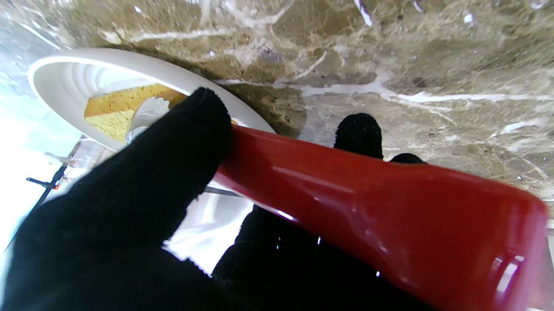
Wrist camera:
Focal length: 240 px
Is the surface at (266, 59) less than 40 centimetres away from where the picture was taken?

Yes

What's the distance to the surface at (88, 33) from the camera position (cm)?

About 18.1 centimetres

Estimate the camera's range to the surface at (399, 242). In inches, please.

About 2.8 inches

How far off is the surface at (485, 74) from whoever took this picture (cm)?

About 13.7 centimetres

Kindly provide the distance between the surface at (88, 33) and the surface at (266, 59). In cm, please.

About 14.4 centimetres

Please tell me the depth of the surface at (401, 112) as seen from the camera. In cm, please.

About 18.4 centimetres

